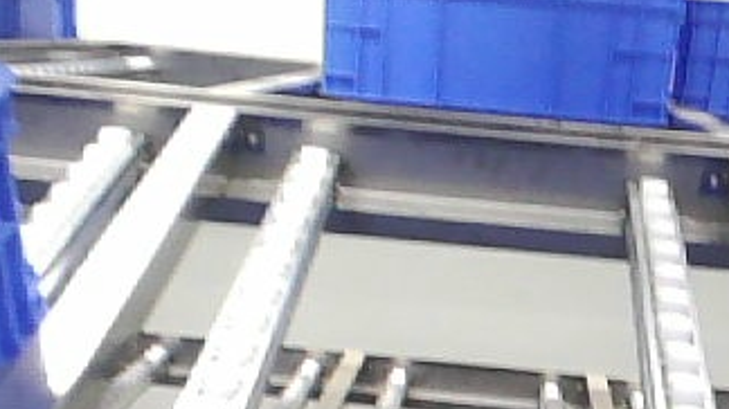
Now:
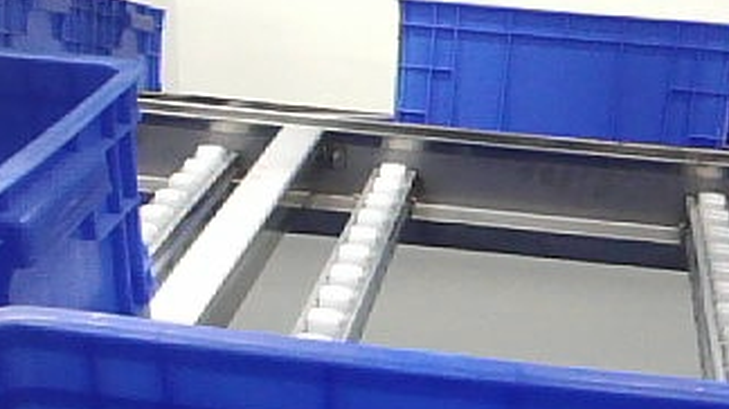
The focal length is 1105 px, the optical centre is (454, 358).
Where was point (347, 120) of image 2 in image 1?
[264, 97]
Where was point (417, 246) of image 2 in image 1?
[345, 235]
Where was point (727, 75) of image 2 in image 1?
[672, 34]
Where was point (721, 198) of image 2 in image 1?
[663, 186]
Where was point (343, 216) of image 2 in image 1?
[261, 207]
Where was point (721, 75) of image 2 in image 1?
[665, 35]
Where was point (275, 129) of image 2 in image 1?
[183, 110]
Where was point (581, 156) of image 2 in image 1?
[516, 140]
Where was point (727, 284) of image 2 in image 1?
[668, 289]
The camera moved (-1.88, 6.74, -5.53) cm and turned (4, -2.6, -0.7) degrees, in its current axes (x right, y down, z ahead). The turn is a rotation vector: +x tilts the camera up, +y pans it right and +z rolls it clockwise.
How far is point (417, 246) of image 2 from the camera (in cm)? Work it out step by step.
Same point in image 1: (345, 235)
Lens distortion: small
With the camera's turn undone = (345, 235) rotated by (-4, 2.6, 0.7) degrees = (397, 312)
Parallax in y = 312 − 246 = 66 px
Pixels from centre = 312 − 358 = -46 px
Depth = (focal length × move down − pixels from centre × move ahead) ÷ parallax = (1105 × 6.74 − (-46) × (-5.53)) ÷ 66 = (7447.7 − 254.38) ÷ 66 = 7193.32 ÷ 66 = 109.0 cm
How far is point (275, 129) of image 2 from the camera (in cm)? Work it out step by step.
Same point in image 1: (183, 110)
Lens distortion: small
With the camera's turn undone = (183, 110) rotated by (-4, 2.6, 0.7) degrees = (241, 189)
Parallax in y = 189 − 129 = 60 px
Pixels from centre = 189 − 358 = -169 px
Depth = (focal length × move down − pixels from centre × move ahead) ÷ parallax = (1105 × 6.74 − (-169) × (-5.53)) ÷ 60 = (7447.7 − 934.57) ÷ 60 = 6513.13 ÷ 60 = 108.6 cm
